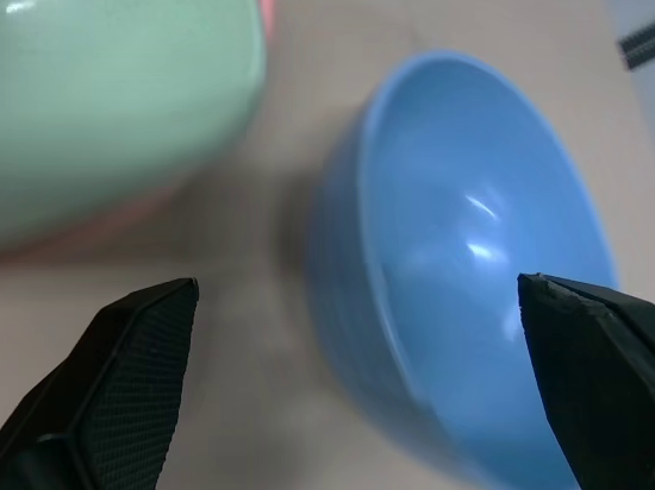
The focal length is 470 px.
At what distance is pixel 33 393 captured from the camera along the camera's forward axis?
0.205 ft

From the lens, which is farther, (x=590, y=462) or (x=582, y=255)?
(x=582, y=255)

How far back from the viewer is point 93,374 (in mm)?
64

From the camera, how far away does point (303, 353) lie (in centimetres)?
15.4

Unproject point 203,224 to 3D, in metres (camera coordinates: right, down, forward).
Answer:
(-0.037, -0.006, 0.140)

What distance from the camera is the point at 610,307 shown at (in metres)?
0.076

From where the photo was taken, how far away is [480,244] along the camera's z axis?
0.708 feet

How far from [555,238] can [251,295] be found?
144 millimetres

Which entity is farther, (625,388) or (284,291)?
(284,291)

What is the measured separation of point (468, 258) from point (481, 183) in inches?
1.35

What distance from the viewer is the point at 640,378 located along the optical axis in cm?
6.3

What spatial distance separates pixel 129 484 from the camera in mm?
68

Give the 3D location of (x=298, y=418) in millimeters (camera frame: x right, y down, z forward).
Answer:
(-9, 54, 147)

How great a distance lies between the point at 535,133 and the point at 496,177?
0.96 inches

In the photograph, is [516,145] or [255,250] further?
[516,145]

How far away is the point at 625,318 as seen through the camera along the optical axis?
72 millimetres

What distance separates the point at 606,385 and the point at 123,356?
0.072 m

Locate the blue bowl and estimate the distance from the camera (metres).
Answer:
[478, 268], 0.215 metres
